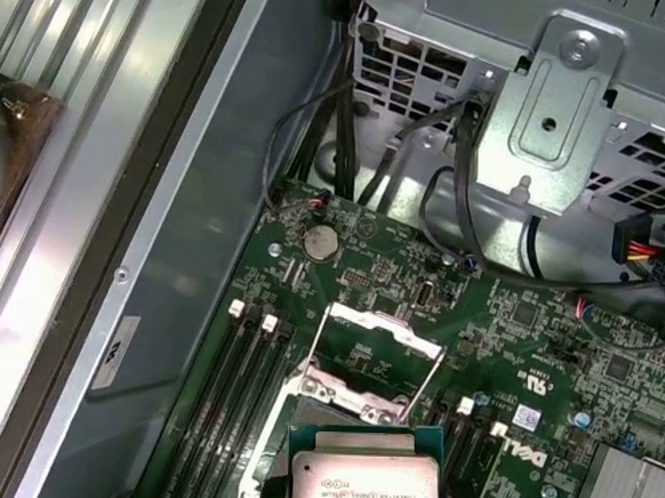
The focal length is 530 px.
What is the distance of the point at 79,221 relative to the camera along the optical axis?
1.126 ft

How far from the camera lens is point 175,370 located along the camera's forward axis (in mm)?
279

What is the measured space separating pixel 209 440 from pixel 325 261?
0.123 m

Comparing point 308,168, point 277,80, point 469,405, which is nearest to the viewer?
point 277,80

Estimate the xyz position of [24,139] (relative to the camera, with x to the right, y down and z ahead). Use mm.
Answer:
(-203, -73, 341)

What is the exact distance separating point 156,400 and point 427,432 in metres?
0.166

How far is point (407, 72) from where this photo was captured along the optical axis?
281 mm

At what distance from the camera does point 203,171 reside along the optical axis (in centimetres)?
21.1

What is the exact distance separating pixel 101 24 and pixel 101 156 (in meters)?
0.093

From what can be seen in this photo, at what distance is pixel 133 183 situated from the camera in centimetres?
16.4

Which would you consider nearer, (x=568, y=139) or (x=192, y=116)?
(x=192, y=116)

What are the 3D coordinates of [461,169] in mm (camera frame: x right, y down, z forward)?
(58, -35, 243)

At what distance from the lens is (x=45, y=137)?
35.0 centimetres

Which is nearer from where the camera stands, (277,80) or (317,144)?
(277,80)

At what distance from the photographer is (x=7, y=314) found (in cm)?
33.5

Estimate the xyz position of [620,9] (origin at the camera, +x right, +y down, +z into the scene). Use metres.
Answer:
(0.125, -0.104, 0.243)

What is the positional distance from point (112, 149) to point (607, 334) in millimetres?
327

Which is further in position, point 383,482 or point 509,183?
point 509,183

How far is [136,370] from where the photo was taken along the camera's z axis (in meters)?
0.223

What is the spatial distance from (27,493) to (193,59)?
5.69 inches

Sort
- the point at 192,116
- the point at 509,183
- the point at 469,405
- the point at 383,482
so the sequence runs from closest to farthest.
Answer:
the point at 383,482 < the point at 192,116 < the point at 509,183 < the point at 469,405

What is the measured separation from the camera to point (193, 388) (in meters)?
0.300

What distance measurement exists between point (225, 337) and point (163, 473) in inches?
3.42
